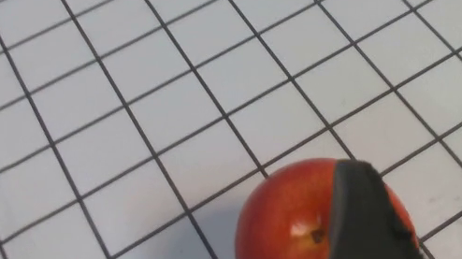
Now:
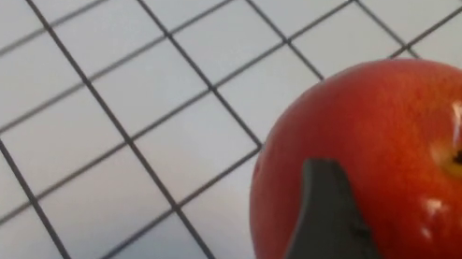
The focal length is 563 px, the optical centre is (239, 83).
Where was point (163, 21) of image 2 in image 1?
[252, 23]
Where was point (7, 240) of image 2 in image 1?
[136, 184]
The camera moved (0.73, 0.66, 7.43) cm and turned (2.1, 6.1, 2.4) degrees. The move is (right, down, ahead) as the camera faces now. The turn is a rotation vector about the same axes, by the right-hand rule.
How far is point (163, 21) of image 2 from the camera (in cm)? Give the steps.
Match in image 1: (252, 23)
Lens distortion: small
With the camera's turn undone = (252, 23) rotated by (-2.1, -6.1, -2.4) degrees = (190, 44)
Shift in x = 190 - 163 = 27 px
Pixels from centre = 190 - 239 = -49 px
Depth = (focal length * move right - pixels from centre * move ahead) / shift = (563 * 0.73 - (-49) * 7.43) / 27 = (410.99 - (-364.07)) / 27 = 775.06 / 27 = 28.7 cm
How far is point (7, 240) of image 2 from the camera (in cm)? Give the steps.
Match in image 1: (136, 184)
Lens distortion: small
With the camera's turn undone = (136, 184) rotated by (-2.1, -6.1, -2.4) degrees = (77, 214)
Shift in x = 77 - 7 = 70 px
Pixels from centre = 77 - 239 = -162 px
Depth = (focal length * move right - pixels from centre * move ahead) / shift = (563 * 0.73 - (-162) * 7.43) / 70 = (410.99 - (-1203.66)) / 70 = 1614.65 / 70 = 23.1 cm
